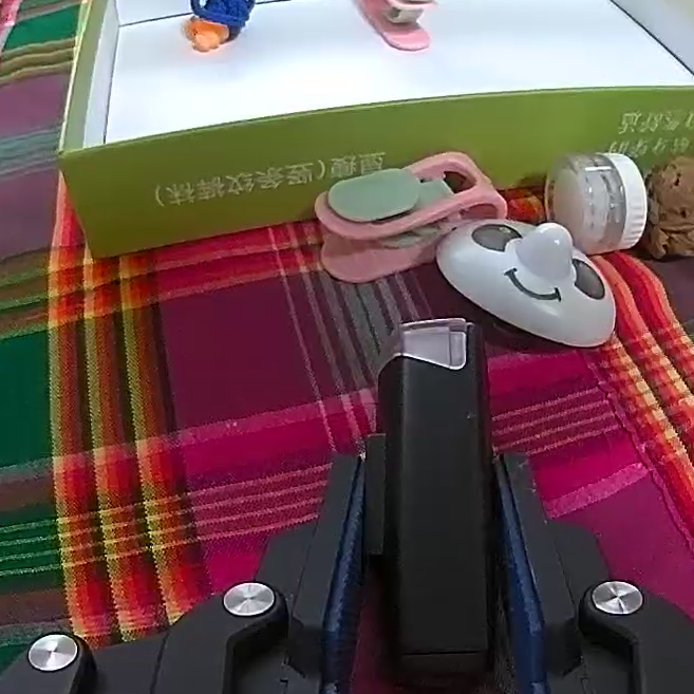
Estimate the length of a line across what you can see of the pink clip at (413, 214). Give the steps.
True size ≈ 4.4 cm
Opposite edges: (324, 245), (494, 187)
Size in pixels = √((494 - 324)² + (245 - 187)²) = 180 px
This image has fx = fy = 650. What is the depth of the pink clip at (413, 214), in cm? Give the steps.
Distance = focal length × true size / size in pixels = 650 × 4.4 / 180 = 15.9 cm
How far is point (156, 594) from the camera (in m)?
0.109
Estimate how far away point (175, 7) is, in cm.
23.9
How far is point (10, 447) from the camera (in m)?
0.123
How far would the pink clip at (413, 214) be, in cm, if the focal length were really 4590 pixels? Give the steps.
Distance = focal length × true size / size in pixels = 4590 × 4.4 / 180 = 112.2 cm
